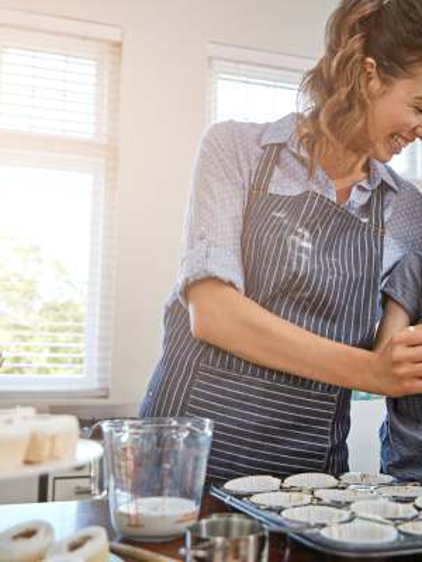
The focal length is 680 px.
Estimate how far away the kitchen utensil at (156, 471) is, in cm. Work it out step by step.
Edge pixels: (156, 417), (156, 541)
Real size ≈ 14.3 cm
Apparent size = 541 − 417 = 124 px
Depth = focal length × real size / apparent size = 680 × 14.3 / 124 = 78.4 cm
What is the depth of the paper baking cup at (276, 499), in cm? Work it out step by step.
Edge pixels: (251, 502), (311, 497)
Real size ≈ 7.8 cm
Apparent size = √((311 − 251)² + (502 − 497)²) = 60 px
Depth = focal length × real size / apparent size = 680 × 7.8 / 60 = 88.4 cm
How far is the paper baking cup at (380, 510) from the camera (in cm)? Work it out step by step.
Edge pixels: (349, 505), (418, 514)
Real size ≈ 8.3 cm
Apparent size = √((418 − 349)² + (514 − 505)²) = 70 px
Depth = focal length × real size / apparent size = 680 × 8.3 / 70 = 80.6 cm
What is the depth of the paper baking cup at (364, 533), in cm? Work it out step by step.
Edge pixels: (319, 531), (398, 531)
Real size ≈ 8.4 cm
Apparent size = 398 − 319 = 79 px
Depth = focal length × real size / apparent size = 680 × 8.4 / 79 = 72.3 cm
